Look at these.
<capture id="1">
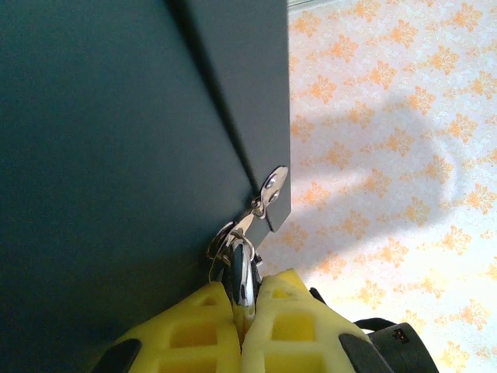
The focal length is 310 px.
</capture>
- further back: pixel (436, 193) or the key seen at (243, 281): pixel (436, 193)
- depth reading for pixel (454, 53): 60.6 centimetres
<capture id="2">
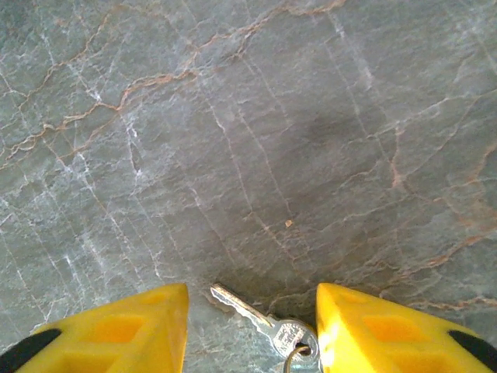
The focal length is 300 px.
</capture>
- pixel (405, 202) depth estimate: 8.4 centimetres
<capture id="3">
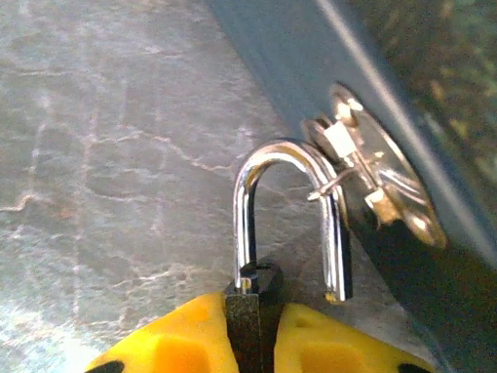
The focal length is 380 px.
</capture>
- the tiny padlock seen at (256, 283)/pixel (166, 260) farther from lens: pixel (166, 260)
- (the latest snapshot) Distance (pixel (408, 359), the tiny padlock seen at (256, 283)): 3.1 centimetres
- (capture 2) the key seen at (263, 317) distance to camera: 9.9 centimetres
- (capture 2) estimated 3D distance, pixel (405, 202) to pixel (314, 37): 5.3 centimetres
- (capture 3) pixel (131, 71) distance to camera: 10.9 centimetres
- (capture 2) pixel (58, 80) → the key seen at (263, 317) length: 11.1 centimetres
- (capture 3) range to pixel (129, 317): 10.8 centimetres
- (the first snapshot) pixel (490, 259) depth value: 58.1 centimetres
